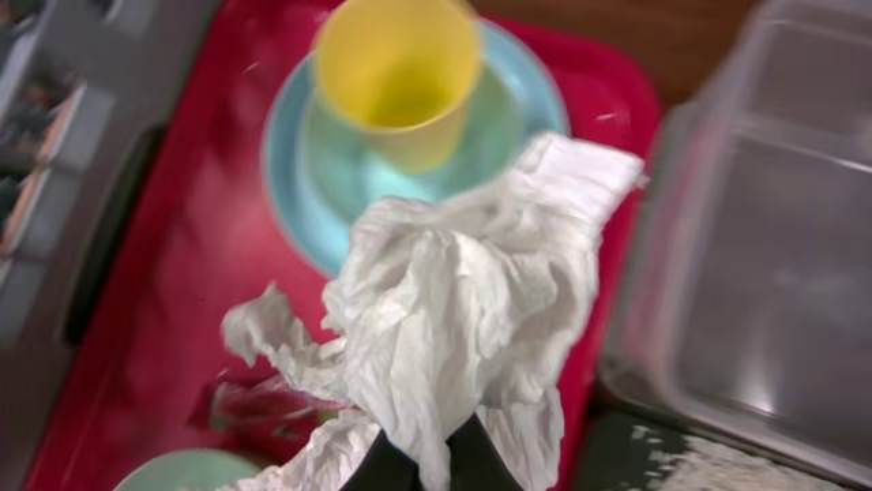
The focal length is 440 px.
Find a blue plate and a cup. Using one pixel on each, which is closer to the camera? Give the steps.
Blue plate: at (324, 176), depth ≈ 27.9 cm
Cup: at (398, 47), depth ≈ 21.4 cm
Compare the depths: 21.4 < 27.9
Answer: cup
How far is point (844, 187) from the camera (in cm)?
26.2
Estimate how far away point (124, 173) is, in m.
0.275
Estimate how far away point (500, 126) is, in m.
0.276
